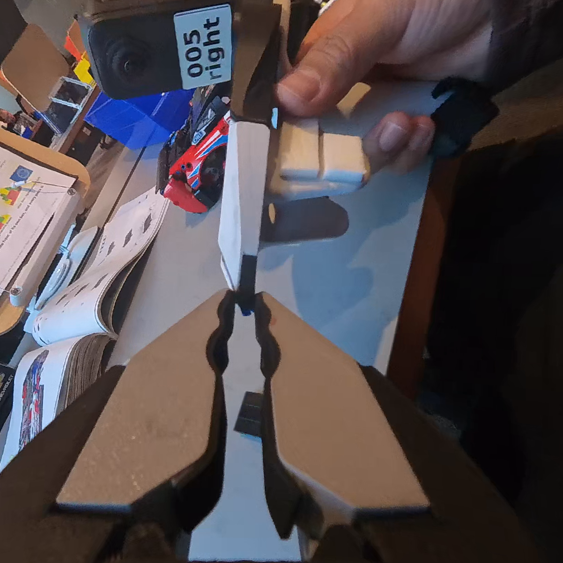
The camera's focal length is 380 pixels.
From the lens, the spot at pixel (501,322) is about 25 centimetres away.
The estimated depth of the spot at pixel (105,218) from the camera is 69 centimetres.
From the lens, the spot at pixel (313,536) is about 7 centimetres away.
The camera sees the spot at pixel (329,343) at a depth of 10 centimetres.
Compared with the spot at pixel (93,468), the spot at pixel (493,189) is farther from the lens by 25 centimetres.
